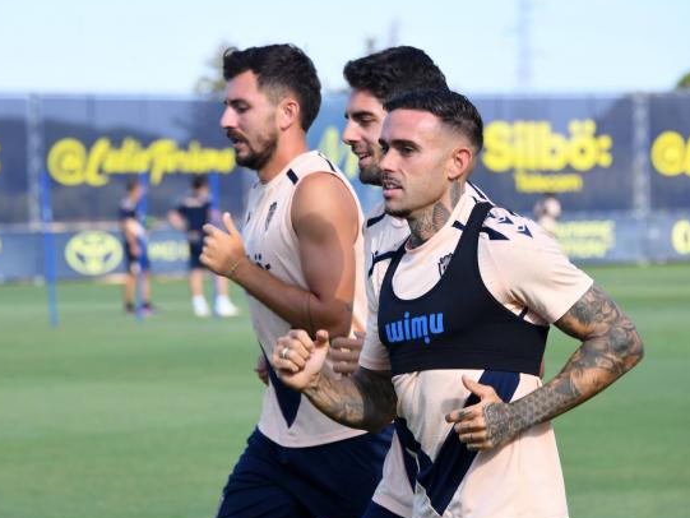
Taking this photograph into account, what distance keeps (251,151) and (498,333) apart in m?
3.59

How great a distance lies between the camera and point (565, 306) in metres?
8.91

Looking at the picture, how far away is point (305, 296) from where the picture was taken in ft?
38.2

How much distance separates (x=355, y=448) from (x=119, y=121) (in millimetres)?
63412

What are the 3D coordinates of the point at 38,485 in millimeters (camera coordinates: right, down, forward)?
(-1938, 1433, 19606)

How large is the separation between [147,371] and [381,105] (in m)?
20.9

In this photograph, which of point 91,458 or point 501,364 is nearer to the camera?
point 501,364

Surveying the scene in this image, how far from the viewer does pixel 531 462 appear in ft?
30.0

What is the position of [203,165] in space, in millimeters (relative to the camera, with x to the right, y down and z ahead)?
(-3437, -2276, 75190)

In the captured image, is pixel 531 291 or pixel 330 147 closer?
pixel 531 291

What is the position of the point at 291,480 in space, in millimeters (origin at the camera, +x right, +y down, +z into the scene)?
(-208, 859, 12022)

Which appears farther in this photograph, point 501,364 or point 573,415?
point 573,415

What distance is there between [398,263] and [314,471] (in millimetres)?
2368

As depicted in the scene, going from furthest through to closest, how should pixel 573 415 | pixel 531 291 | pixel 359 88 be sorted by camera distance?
pixel 573 415, pixel 359 88, pixel 531 291

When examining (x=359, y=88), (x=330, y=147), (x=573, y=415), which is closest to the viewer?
(x=359, y=88)

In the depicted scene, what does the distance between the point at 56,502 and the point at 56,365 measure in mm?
15679

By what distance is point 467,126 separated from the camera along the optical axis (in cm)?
959

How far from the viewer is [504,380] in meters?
9.09

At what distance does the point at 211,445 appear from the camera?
74.1ft

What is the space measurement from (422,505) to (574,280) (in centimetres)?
95

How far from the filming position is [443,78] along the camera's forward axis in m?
11.9

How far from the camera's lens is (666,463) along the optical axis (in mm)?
20608

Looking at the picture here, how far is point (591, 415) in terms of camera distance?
25.1 metres
